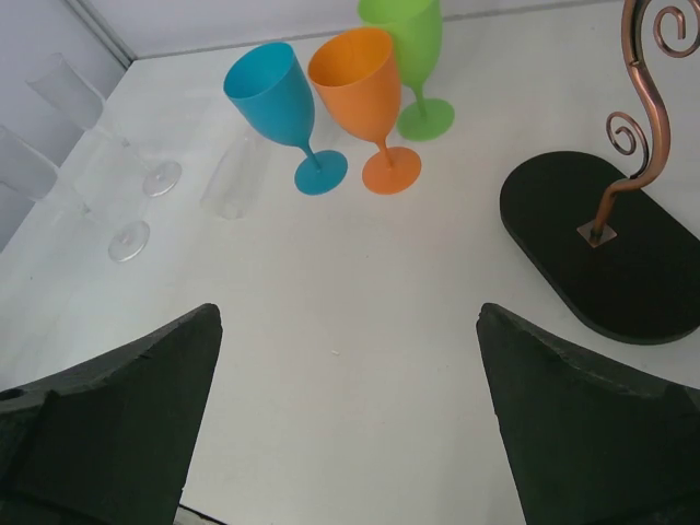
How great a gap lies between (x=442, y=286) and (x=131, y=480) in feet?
1.24

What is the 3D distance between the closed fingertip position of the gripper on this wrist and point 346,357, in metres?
0.30

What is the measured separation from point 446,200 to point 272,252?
0.722 feet

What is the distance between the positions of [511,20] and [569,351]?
0.65 metres

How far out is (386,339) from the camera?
432 millimetres

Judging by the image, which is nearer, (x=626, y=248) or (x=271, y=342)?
(x=626, y=248)

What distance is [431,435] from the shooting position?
377mm

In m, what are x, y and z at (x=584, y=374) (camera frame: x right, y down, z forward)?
(0.047, 0.023, 0.086)

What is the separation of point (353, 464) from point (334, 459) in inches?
0.78

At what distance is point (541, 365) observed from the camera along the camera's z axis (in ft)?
0.32

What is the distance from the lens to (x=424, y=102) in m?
0.57

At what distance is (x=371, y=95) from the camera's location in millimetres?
391

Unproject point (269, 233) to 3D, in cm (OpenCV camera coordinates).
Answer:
(-10.8, -3.7, 55.0)

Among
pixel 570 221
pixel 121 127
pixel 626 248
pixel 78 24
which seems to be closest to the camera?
pixel 626 248

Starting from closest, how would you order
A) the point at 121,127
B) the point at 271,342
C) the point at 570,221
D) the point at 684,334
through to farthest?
the point at 684,334, the point at 570,221, the point at 271,342, the point at 121,127

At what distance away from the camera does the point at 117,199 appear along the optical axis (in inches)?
27.12

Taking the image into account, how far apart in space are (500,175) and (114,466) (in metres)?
0.47

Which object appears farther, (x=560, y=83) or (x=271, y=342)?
(x=560, y=83)

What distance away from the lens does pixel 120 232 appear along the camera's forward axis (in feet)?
2.11

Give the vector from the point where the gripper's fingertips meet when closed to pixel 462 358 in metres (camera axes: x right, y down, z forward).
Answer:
(0.104, 0.073, 0.251)

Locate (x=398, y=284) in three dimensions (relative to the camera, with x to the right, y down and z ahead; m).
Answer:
(0.048, 0.024, 0.458)

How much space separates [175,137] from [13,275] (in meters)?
0.34

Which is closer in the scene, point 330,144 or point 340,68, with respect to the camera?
point 340,68

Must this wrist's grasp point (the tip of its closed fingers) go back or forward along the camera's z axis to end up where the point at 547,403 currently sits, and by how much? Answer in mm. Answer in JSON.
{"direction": "back", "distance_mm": 53}

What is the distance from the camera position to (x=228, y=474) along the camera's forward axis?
1.368ft

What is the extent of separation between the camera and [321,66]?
0.42 metres

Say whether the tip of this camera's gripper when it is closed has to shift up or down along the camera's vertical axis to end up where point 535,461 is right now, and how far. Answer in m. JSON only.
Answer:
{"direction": "down", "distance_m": 0.031}
